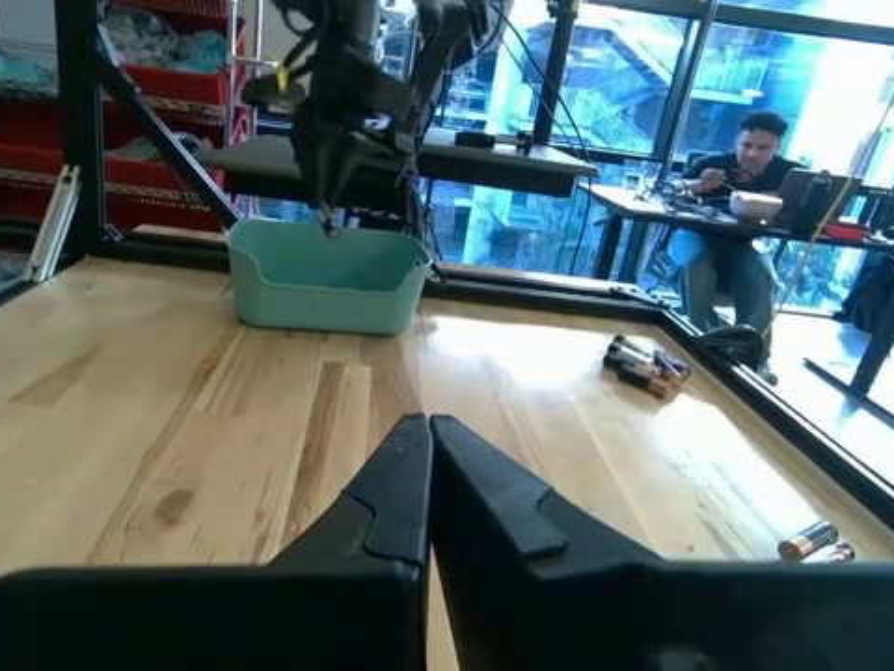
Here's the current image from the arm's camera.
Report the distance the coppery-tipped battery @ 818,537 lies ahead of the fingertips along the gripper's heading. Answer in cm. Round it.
21 cm.

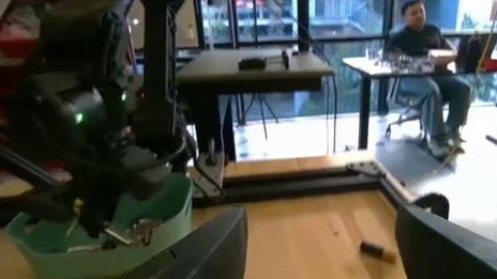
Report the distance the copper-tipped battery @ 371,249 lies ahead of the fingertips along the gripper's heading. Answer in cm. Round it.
29 cm.

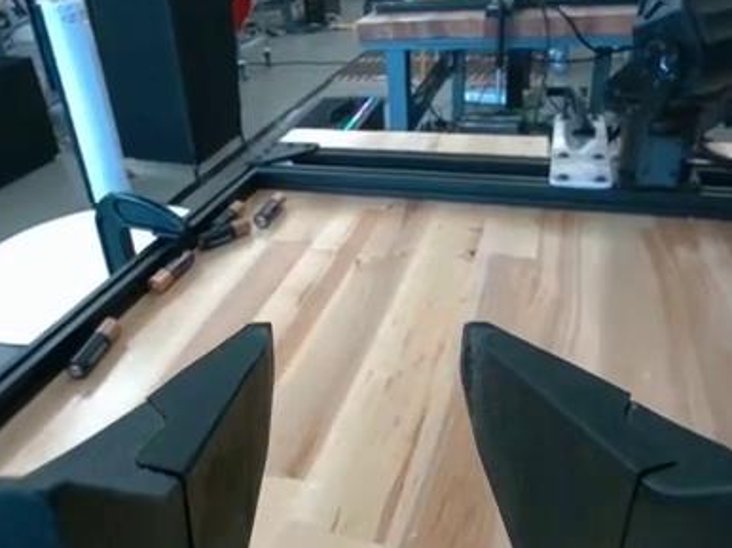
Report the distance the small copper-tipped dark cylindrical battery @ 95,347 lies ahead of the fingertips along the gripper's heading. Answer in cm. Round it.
25 cm.

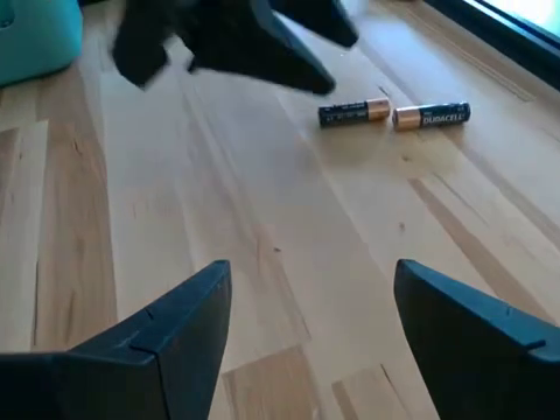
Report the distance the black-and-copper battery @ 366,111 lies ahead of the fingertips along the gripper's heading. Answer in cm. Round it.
17 cm.

